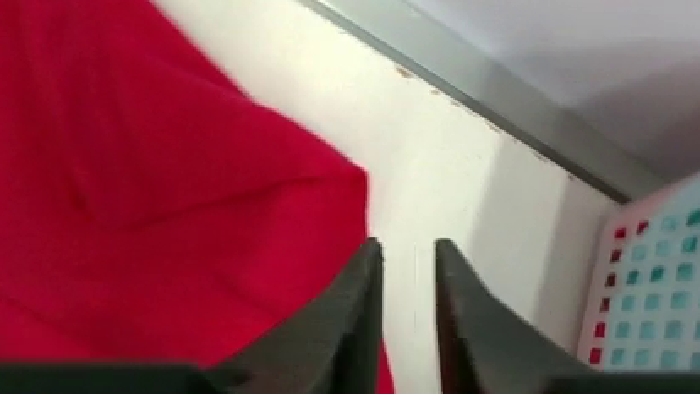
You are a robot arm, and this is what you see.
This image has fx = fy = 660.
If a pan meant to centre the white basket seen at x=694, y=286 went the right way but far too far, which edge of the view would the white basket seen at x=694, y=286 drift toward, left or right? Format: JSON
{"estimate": "left"}
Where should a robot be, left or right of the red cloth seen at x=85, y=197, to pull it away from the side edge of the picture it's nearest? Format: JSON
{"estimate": "right"}
